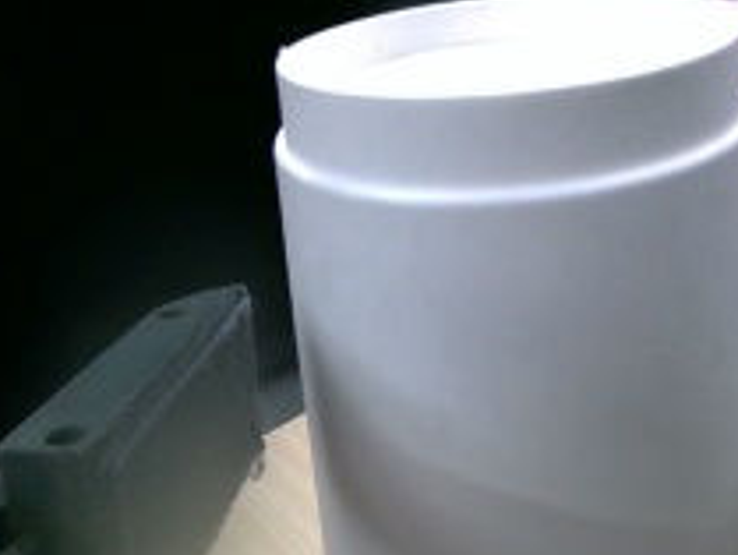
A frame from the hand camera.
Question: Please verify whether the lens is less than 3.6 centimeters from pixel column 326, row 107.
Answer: No.

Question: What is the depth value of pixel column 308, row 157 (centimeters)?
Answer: It's 9.5 centimeters away.

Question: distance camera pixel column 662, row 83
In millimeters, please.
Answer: Roughly 79 millimeters.

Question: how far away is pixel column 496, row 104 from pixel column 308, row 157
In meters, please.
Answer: That's roughly 0.027 meters.

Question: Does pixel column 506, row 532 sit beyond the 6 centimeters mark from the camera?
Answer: Yes.

